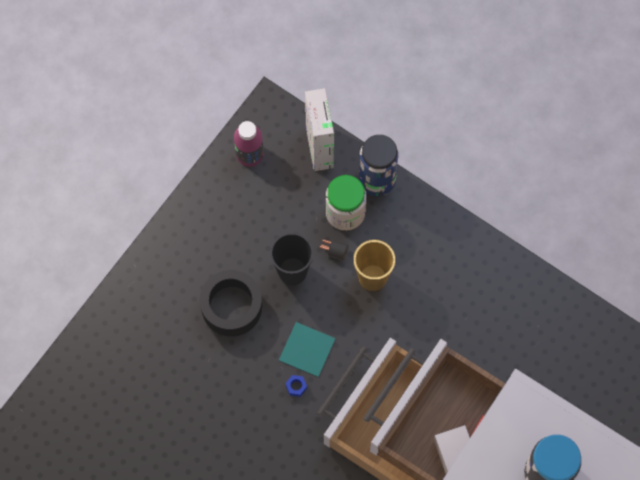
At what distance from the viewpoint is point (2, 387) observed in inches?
149.33

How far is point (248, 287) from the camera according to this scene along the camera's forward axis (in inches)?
120.87

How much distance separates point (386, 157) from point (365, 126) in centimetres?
95.2

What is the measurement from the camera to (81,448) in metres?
3.02

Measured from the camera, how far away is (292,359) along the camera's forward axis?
3.07 meters

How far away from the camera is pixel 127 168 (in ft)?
12.99

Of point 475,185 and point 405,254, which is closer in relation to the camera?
point 405,254

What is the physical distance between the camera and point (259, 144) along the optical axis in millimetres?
3122

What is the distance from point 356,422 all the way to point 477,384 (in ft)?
0.85

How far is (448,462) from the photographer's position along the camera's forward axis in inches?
109.88

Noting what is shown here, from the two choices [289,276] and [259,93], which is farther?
[259,93]

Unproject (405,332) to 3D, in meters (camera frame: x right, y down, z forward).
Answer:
(0.150, 0.162, 3.091)

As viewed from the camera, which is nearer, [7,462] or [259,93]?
[7,462]

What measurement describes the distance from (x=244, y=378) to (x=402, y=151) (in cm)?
105.6

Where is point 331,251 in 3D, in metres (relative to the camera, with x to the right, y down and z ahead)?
(0.020, 0.020, 3.108)

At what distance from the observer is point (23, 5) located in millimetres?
4092

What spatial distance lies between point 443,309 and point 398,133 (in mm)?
953
